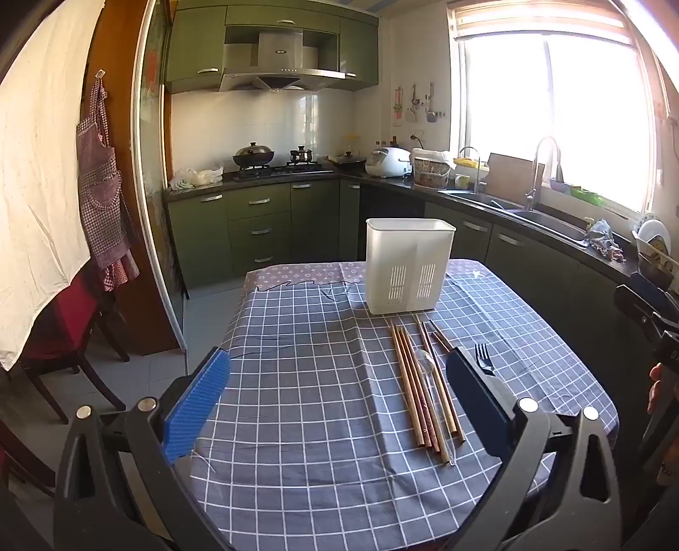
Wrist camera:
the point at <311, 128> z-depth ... 211 cm
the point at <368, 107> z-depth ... 204 cm
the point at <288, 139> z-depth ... 207 cm
